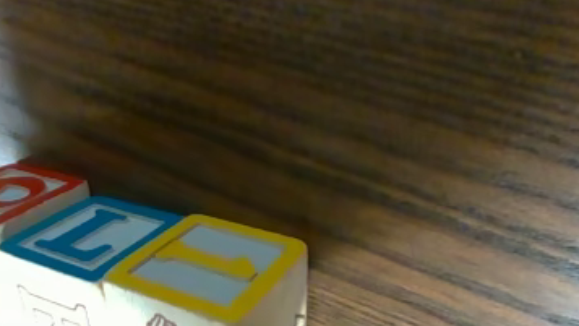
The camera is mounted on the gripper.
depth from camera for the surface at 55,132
5.2 in.

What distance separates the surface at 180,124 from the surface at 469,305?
2.7 in.

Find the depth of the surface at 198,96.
4.2 in.

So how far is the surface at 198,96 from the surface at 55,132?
1.9 in.

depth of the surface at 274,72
3.9 in.

